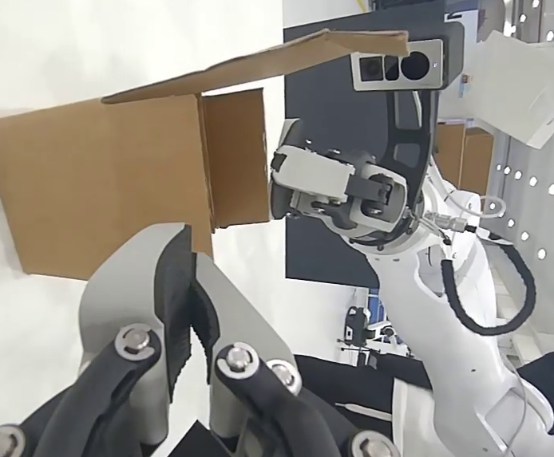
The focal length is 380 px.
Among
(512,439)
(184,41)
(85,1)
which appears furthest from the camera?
(512,439)

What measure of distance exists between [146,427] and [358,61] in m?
0.281

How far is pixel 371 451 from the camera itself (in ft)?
0.251

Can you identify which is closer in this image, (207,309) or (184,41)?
(207,309)

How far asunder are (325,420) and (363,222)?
19.4cm

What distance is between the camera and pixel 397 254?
1.171 feet

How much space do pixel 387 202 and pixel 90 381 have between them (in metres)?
0.231

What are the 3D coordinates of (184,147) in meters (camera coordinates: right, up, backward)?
(-0.033, 0.030, -0.140)

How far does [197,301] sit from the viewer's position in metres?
0.112

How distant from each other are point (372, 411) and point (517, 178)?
7.228m

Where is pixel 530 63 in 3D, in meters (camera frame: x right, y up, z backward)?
(0.611, 0.401, -1.074)

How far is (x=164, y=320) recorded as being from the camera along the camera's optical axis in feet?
0.326

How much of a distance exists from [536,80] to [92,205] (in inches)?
47.70

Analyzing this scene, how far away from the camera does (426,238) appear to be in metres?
0.342

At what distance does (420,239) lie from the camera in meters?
0.341

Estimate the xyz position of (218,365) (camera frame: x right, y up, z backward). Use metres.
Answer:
(-0.013, -0.031, -0.085)

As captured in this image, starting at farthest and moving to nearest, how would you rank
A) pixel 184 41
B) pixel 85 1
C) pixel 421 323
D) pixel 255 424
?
pixel 421 323 > pixel 184 41 > pixel 85 1 > pixel 255 424

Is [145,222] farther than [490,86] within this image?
No

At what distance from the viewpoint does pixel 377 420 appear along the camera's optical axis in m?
0.740

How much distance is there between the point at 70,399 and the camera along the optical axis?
67 mm

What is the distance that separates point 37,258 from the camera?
0.573 ft

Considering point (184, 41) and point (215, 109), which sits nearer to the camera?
point (215, 109)

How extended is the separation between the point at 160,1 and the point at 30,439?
325 mm
